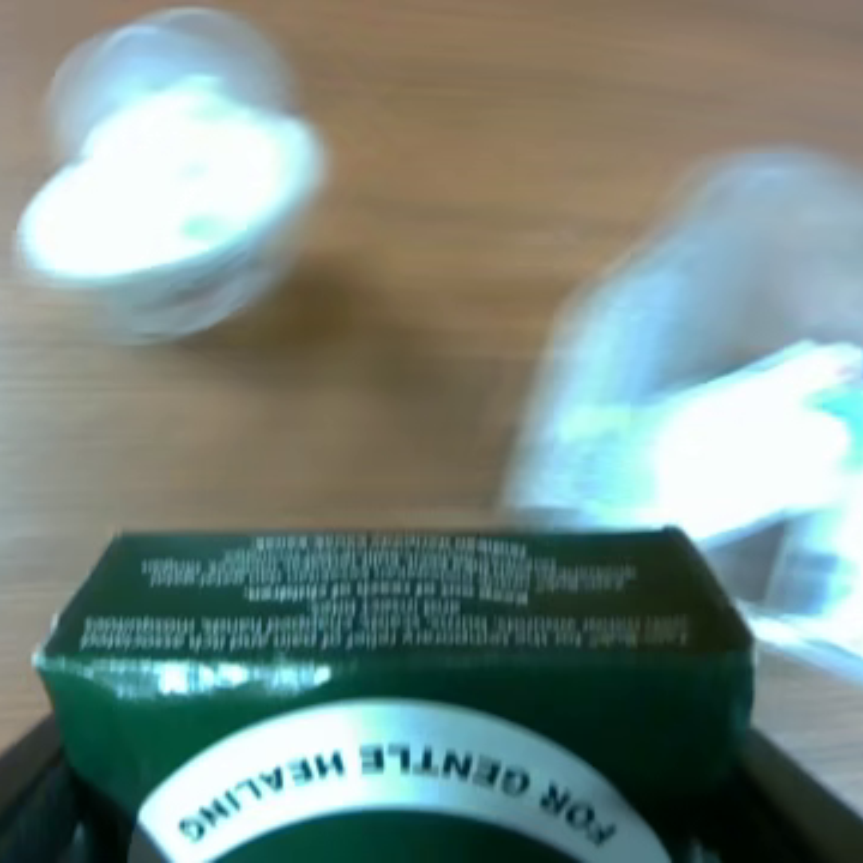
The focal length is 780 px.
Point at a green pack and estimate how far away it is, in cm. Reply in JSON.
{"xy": [365, 696], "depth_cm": 6.4}
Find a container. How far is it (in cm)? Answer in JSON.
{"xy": [835, 396], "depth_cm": 29.1}
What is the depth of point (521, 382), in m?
0.300
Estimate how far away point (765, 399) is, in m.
0.285
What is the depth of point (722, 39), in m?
0.339
